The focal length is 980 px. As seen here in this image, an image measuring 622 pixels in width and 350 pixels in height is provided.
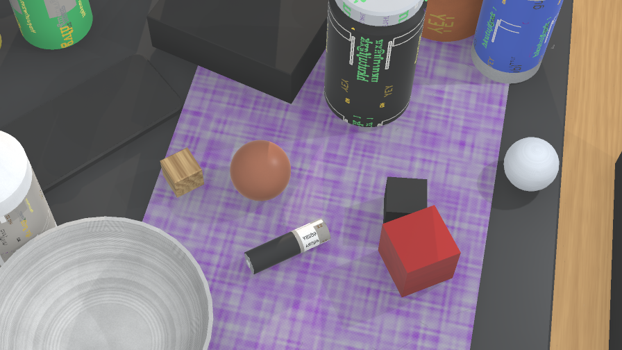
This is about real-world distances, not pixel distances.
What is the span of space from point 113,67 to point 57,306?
222 millimetres

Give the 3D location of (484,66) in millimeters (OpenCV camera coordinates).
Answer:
(148, -93, 835)

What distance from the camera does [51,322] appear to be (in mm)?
713

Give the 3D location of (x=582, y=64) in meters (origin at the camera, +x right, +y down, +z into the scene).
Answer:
(0.457, -0.185, 1.651)

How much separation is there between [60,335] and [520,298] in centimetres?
34.2

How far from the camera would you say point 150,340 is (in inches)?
27.94

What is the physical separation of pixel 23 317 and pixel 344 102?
0.295 metres

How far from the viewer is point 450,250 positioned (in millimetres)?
708

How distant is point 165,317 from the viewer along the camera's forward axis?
71.5 centimetres

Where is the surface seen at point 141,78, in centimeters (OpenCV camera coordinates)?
(-14.3, -8.1, 82.9)

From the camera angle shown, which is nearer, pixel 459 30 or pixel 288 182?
pixel 288 182

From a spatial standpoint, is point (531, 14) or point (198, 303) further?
point (531, 14)

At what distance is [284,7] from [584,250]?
817mm

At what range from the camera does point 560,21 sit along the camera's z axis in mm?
880

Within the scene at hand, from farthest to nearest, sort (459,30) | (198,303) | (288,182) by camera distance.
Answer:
(459,30) > (288,182) > (198,303)

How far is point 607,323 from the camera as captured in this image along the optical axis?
1.409 m

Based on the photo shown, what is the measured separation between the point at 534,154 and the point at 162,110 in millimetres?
303

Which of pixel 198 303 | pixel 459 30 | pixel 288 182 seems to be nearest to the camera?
pixel 198 303

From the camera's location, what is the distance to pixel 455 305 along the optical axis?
73.2cm

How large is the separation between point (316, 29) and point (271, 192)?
0.154 meters

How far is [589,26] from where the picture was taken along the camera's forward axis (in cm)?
169.5

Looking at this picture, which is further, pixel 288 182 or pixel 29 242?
pixel 288 182

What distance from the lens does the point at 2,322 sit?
68.7cm
